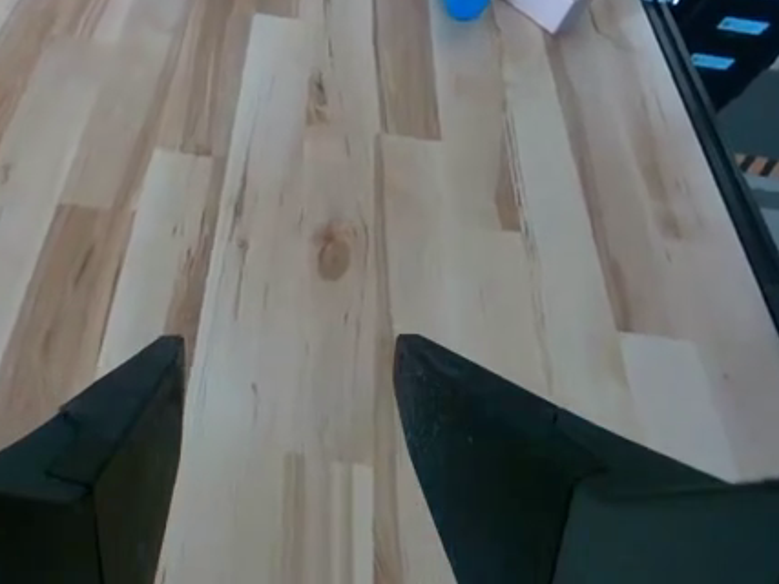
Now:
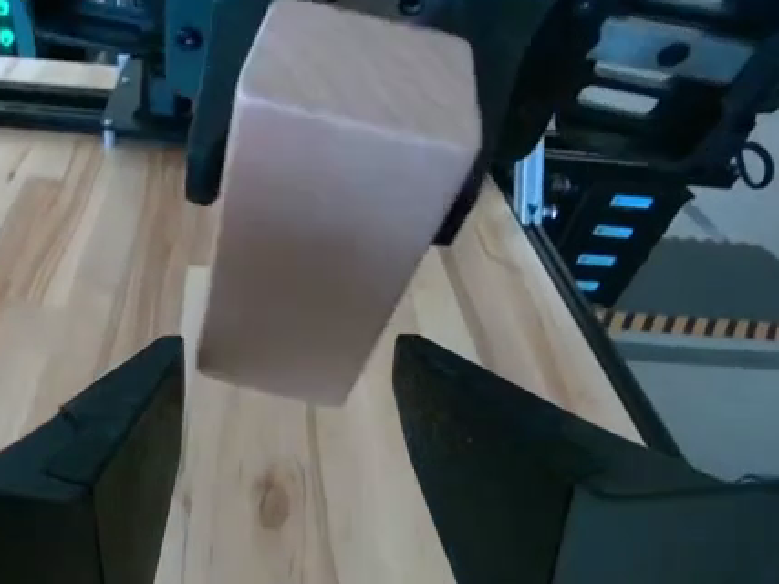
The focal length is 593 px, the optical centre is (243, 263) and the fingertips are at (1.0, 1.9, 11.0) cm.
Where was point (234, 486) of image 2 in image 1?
[293, 234]
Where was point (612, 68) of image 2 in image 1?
out of view
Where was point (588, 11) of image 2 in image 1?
out of view
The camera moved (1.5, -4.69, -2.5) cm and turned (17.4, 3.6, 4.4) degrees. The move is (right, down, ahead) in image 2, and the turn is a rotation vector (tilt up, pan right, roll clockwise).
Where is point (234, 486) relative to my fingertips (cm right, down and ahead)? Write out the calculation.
Match in image 1: (293, 234)
Lens distortion: small
Without the rotation = (293, 234) rotated by (-17.4, -3.6, -4.4) degrees = (261, 415)
Shift in y = 415 - 486 = -71 px
Pixels from centre = 415 - 263 = 152 px
Depth = (focal length * move down - pixels from centre * move ahead) / shift = (593 * (-4.69) - 152 * (-2.5)) / (-71) = (-2781.17 - (-380)) / (-71) = -2401.17 / (-71) = 33.8 cm
Right of the camera = (x - centre x) * depth / focal length = (234 - 243) * 33.8 / 593 = -0.5 cm
Down from the camera = (y - centre y) * depth / focal length = (486 - 263) * 33.8 / 593 = 12.7 cm
Offset = (right, down, depth) - fingertips = (-0.5, 12.7, 33.8) - (1.0, 1.9, 11.0) = (-1.5, 10.8, 22.8) cm
Is that point where the fingertips would close? no
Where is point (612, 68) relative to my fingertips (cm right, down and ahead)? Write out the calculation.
Match in image 1: out of view, so can't triangulate
Depth by eye: about 14.9 cm
Right of the camera: about 9.4 cm
Down from the camera: about -5.0 cm
Offset = (right, down, depth) - fingertips = (9.4, -5.0, 14.9) - (1.0, 1.9, 11.0) = (8.4, -6.9, 3.9) cm
Is that point where the fingertips would close? no
